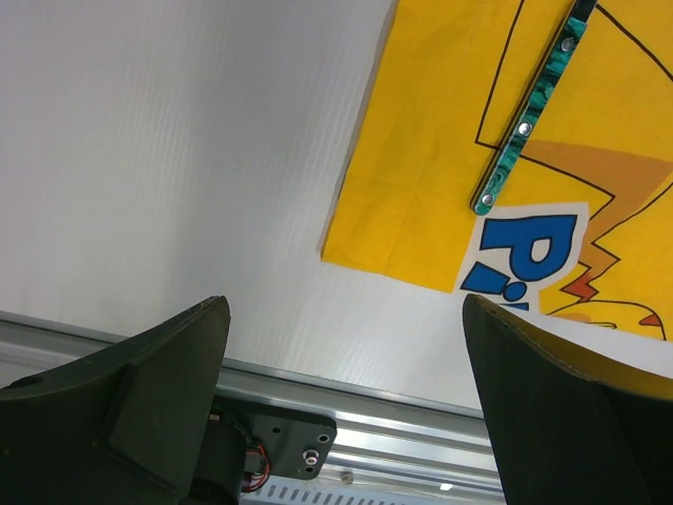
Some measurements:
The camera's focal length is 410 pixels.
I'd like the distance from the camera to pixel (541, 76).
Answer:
22.7 cm
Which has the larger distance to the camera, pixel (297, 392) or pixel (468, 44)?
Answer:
pixel (297, 392)
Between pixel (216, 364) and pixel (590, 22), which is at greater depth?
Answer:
pixel (590, 22)
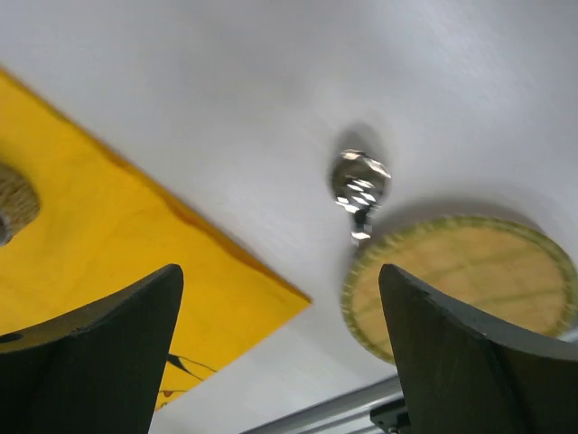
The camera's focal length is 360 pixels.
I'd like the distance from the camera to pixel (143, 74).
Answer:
24.5 cm
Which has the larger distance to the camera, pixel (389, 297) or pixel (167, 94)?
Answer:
pixel (167, 94)
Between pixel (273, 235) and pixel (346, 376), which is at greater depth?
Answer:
pixel (346, 376)
